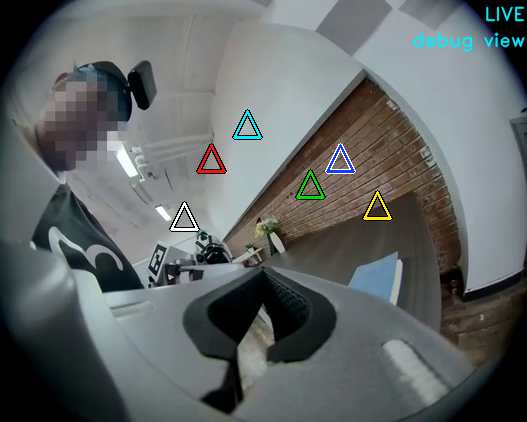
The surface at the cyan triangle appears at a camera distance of 1108 mm.
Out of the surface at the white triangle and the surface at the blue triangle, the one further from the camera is the surface at the white triangle.
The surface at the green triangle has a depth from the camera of 978 mm.
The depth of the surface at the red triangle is 2189 mm.
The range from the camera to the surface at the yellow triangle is 618 mm.
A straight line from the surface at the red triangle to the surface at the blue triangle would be 2188 mm long.
